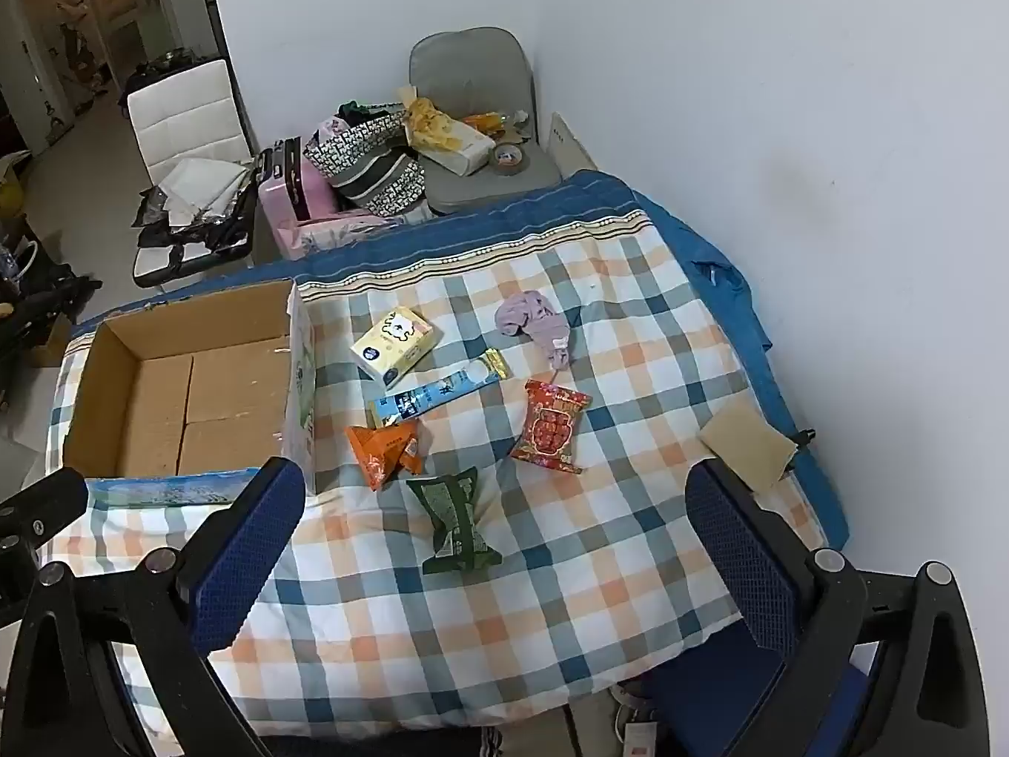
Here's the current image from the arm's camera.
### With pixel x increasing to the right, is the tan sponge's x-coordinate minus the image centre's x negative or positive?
Positive

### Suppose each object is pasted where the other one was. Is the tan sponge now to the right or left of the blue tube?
Left

